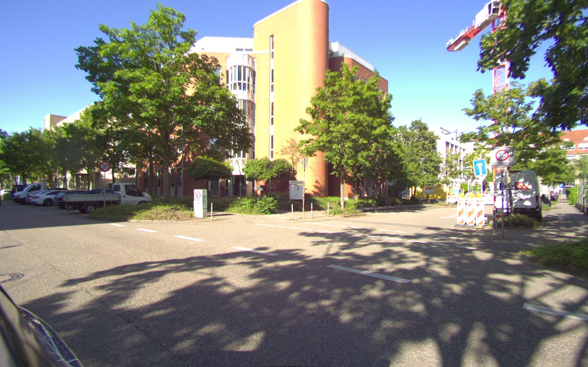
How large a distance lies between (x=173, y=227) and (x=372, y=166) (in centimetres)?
1951

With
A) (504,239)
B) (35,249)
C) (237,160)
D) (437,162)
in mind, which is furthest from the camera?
(437,162)

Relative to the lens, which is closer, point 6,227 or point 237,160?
point 6,227

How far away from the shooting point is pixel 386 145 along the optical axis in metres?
28.0

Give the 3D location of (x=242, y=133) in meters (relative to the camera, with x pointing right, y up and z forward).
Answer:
(-2.85, 2.88, 18.34)

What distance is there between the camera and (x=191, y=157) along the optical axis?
109 feet

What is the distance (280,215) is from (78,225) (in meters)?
9.91

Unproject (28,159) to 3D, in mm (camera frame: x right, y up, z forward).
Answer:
(-37365, 3142, 43666)

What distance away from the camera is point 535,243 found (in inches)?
333

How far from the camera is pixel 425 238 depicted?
32.1ft

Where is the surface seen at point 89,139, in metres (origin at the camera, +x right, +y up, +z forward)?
(-21.46, 4.46, 32.75)

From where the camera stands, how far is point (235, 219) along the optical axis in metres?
15.7

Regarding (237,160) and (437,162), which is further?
(437,162)

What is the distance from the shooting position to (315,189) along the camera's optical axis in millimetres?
29583

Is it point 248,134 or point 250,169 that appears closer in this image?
point 248,134

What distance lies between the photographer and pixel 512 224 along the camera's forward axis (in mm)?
13178

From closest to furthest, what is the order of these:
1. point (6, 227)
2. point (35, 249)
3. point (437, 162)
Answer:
1. point (35, 249)
2. point (6, 227)
3. point (437, 162)

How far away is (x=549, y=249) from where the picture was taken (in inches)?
262

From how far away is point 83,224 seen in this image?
1297cm

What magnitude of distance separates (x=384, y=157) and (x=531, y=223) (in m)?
14.9

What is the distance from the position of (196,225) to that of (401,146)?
23.6 m

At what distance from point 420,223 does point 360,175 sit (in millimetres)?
16034

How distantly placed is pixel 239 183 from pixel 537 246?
28.2 meters
